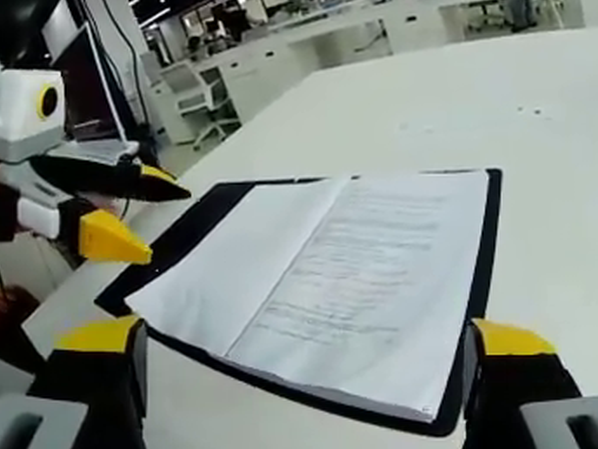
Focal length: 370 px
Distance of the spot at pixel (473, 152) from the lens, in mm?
Depth: 448 millimeters.
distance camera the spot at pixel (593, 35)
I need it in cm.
It's about 63.5 centimeters away.
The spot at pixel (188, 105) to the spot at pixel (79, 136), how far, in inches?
107.9 inches or so.
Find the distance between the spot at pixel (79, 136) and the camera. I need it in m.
The spot at pixel (79, 136) sits about 0.753 meters away.
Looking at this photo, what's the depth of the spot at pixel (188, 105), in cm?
327.5 centimeters from the camera.
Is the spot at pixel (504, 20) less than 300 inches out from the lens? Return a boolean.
true
